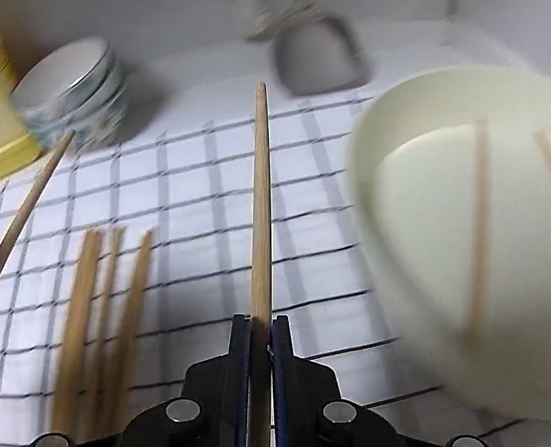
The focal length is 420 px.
- Q: distance between pixel 471,46 and pixel 538,220? In centimetres, please. Reply in plain English.
- I'd say 30.3 centimeters.
- Need to know if pixel 317,142 is further from the camera than pixel 538,220.
- yes
- Which object, pixel 523,239 or pixel 297,65, has more distance to the camera? Reply in plain English.
- It would be pixel 297,65.
